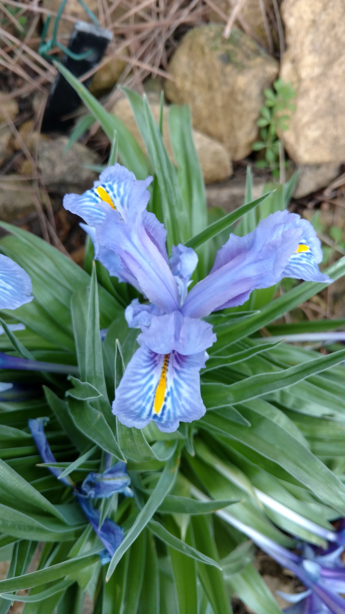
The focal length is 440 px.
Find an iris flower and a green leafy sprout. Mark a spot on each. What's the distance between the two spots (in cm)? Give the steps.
Iris flower: pixel (170, 298), depth: about 14.4 cm
Green leafy sprout: pixel (274, 123), depth: about 27.5 cm
Gap across the image: about 13.0 cm
Depth gap = 27.5 - 14.4 = 13.1 cm
Straight-line distance = sqrt(gap across the image^2 + depth gap^2) = sqrt(13.0^2 + 13.1^2) = 18.5 cm
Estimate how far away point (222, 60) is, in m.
0.263
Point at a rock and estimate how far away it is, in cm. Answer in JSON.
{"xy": [222, 85], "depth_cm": 26.6}
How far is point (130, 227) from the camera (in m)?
0.131
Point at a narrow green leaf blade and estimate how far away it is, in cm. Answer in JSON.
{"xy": [147, 510], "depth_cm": 14.1}
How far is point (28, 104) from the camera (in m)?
0.286
